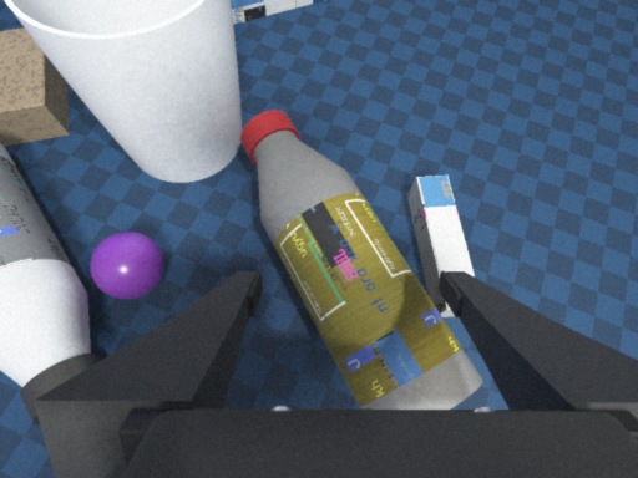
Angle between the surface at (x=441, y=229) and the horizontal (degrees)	0
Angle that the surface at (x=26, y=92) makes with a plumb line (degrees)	90
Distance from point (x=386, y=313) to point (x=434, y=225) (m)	0.070
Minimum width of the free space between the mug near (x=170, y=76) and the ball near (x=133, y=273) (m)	0.041
